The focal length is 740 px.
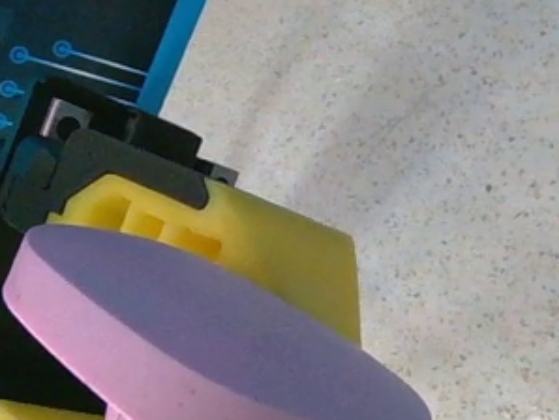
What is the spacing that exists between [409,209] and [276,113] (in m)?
0.163

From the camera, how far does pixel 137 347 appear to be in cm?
7.5

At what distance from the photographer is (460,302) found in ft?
1.348

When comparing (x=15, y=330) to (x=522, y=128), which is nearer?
(x=15, y=330)

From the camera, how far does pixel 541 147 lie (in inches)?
15.29

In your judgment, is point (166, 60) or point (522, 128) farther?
point (166, 60)

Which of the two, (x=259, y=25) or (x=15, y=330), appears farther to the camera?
(x=259, y=25)

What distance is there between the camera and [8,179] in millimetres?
159

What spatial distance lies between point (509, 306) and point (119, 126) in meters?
0.271

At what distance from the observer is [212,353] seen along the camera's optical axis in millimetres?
79

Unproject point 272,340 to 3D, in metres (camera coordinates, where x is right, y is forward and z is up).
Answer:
(-0.001, 0.088, -0.016)

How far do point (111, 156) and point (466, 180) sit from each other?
12.37 inches

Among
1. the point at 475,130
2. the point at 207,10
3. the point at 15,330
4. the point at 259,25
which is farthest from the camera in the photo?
the point at 207,10

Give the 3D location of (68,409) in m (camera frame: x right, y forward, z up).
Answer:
(-0.047, 0.159, -0.044)

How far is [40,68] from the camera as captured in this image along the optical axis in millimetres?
726

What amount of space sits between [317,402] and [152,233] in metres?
0.062

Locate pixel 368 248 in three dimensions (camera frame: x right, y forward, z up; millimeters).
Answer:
(56, 471, -25)

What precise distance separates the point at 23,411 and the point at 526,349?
0.292 metres

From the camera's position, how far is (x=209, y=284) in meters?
0.097

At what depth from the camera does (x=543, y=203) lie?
0.382 metres

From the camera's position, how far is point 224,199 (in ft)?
0.406

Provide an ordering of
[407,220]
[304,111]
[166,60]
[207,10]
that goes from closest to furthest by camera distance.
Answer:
[407,220]
[304,111]
[207,10]
[166,60]
